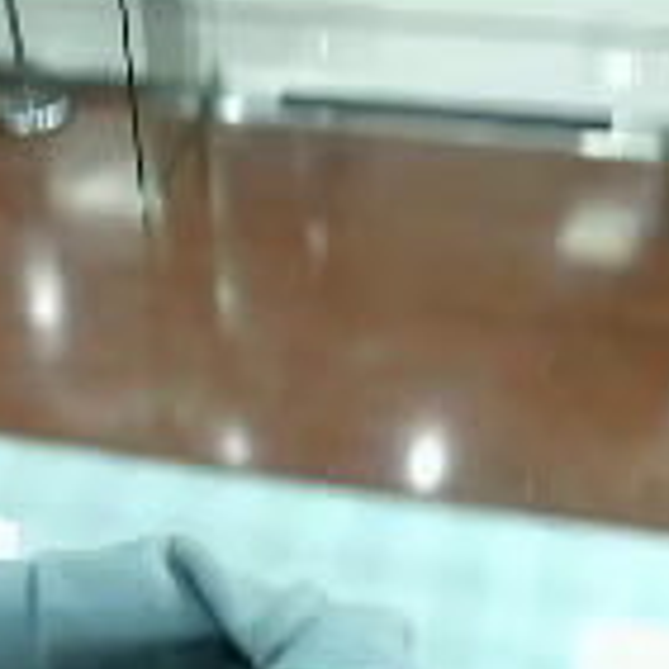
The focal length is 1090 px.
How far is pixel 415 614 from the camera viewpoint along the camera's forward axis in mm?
849

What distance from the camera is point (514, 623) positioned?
33.15 inches

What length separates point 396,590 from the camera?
87.0 centimetres

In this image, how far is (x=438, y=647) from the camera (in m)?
0.823
